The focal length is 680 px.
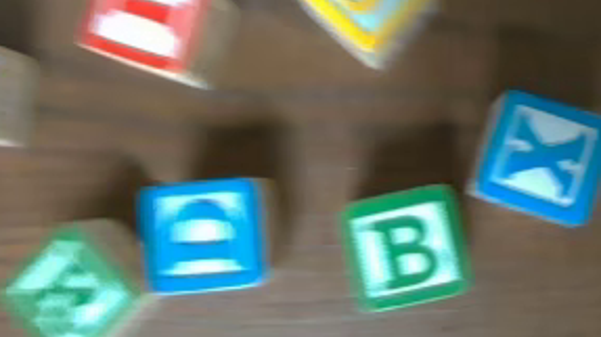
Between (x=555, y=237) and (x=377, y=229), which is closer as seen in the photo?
(x=377, y=229)

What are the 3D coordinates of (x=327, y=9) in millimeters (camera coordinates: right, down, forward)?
(8, -43, 186)

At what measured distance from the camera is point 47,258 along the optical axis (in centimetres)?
19.6

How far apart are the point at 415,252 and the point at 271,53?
0.265 ft

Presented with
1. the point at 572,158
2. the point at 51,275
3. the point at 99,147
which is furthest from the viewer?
the point at 99,147

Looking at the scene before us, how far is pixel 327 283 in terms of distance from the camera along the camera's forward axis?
215 millimetres

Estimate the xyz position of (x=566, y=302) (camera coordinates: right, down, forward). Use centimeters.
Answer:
(8.3, 4.2, 20.3)

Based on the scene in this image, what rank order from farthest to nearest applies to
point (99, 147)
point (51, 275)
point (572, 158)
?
point (99, 147) > point (51, 275) > point (572, 158)

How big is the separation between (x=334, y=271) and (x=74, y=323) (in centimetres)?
7.7

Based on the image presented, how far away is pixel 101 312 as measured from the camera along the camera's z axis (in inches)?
7.67

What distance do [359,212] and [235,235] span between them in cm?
3.5

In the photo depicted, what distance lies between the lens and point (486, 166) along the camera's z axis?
178 mm

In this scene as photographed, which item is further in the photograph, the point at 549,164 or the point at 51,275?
the point at 51,275

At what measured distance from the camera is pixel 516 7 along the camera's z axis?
20.7 cm

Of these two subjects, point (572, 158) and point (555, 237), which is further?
point (555, 237)

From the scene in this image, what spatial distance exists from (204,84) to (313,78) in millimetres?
34

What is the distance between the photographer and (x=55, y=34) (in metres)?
0.231

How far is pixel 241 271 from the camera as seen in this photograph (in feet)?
0.619

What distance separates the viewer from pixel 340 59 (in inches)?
8.49

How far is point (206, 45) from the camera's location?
207mm

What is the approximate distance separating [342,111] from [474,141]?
0.042 metres

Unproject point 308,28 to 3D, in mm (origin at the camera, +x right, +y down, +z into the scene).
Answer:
(3, -44, 217)
